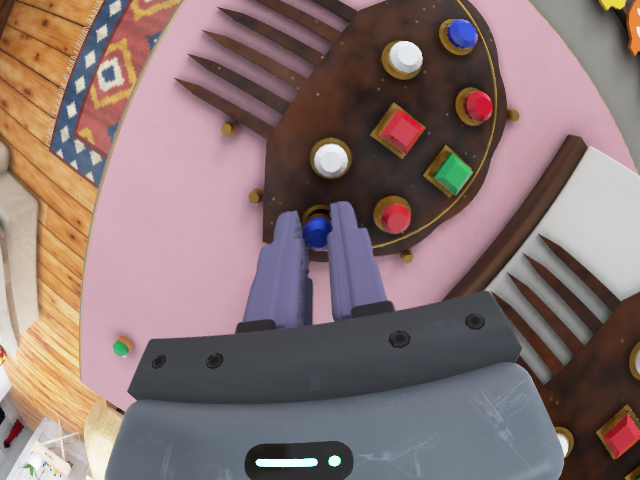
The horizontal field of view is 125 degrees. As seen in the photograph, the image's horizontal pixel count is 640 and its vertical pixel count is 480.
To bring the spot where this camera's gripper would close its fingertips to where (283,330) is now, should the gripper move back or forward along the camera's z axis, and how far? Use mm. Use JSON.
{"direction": "back", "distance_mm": 85}

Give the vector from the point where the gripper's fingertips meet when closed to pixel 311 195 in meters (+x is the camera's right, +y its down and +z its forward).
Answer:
(-0.004, -0.020, 0.009)

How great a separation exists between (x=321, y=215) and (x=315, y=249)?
18 millimetres

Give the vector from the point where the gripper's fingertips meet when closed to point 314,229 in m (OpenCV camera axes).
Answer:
(-0.002, 0.000, -0.012)

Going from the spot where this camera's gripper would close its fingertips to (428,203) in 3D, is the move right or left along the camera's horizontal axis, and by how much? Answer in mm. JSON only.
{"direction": "right", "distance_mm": 64}

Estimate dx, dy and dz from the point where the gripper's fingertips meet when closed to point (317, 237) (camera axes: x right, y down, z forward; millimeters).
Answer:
(-1, 4, -10)

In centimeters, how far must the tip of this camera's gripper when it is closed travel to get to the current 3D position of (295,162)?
3.9

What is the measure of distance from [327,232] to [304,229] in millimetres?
12

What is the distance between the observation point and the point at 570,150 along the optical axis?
13.5 cm

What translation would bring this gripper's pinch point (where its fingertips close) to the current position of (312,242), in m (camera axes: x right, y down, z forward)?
(-0.003, 0.006, -0.009)

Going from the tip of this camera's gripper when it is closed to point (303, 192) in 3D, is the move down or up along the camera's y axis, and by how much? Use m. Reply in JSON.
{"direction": "up", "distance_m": 0.021}

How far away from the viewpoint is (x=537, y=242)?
14.8cm

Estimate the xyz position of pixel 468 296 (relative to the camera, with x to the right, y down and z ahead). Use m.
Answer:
(0.036, 0.014, 0.064)

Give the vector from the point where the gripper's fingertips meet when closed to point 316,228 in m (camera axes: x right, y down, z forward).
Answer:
(-0.001, 0.000, -0.012)

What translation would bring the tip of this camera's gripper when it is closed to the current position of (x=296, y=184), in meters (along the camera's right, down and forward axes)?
(-0.013, -0.026, 0.007)

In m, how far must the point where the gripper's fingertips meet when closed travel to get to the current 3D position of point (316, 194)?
0.022

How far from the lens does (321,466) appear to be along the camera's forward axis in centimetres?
3.8

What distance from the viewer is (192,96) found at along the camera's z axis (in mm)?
144

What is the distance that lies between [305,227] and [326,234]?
0.037 ft

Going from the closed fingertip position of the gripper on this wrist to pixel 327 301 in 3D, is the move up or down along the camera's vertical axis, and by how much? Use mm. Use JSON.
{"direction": "down", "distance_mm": 47}
